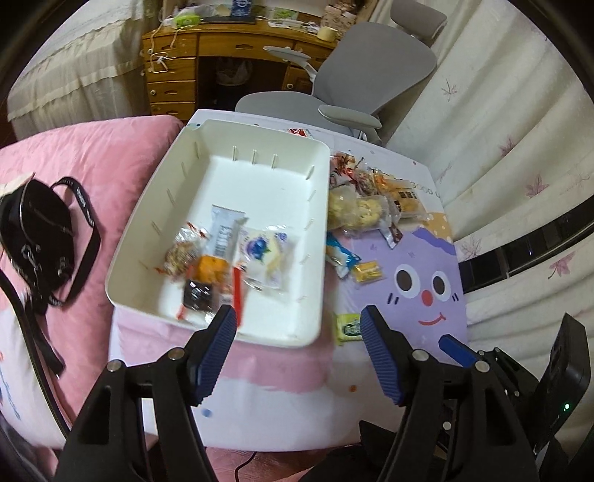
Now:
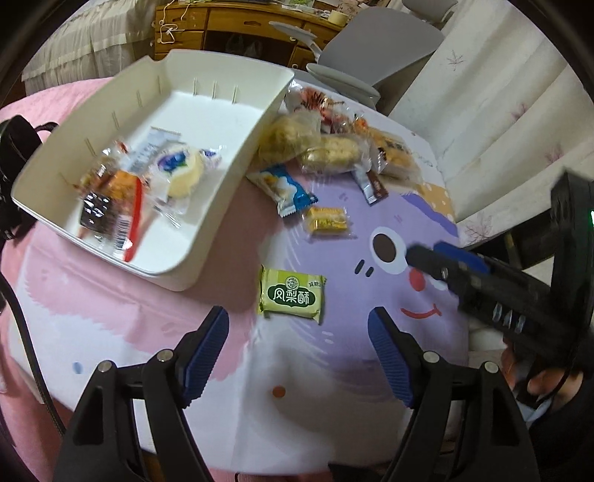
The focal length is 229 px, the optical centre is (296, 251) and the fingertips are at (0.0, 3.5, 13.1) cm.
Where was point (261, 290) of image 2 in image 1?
[337, 329]
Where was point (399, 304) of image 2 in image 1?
[416, 318]
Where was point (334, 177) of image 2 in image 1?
[365, 232]
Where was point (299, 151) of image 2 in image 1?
[343, 222]
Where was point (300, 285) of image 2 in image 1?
[358, 321]
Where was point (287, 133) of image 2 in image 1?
[335, 211]
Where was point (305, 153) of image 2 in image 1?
[347, 223]
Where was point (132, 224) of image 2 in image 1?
[235, 301]
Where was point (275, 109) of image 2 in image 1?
[329, 193]
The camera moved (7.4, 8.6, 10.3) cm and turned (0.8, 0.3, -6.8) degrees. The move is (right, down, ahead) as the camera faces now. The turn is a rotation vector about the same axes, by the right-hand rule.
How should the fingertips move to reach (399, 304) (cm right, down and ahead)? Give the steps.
Match in image 1: (416, 318)
Lens distortion: too large to triangulate
Estimated depth ≈ 25.5 cm
Right of the camera ≈ 12.6 cm
Down from the camera ≈ 6.5 cm
From the fingertips = (right, down, depth) - fingertips = (12.6, 6.5, 25.5) - (0.0, 3.5, 13.1) = (12.6, 3.0, 12.4) cm
Between the fingers? no
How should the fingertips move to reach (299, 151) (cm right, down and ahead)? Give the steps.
Match in image 1: (343, 222)
Lens distortion: too large to triangulate
Estimated depth ≈ 25.1 cm
Right of the camera ≈ 0.4 cm
Down from the camera ≈ -11.8 cm
From the fingertips = (right, down, depth) - fingertips = (0.4, -11.8, 25.1) - (0.0, 3.5, 13.1) = (0.4, -15.3, 12.0) cm
Between the fingers? no
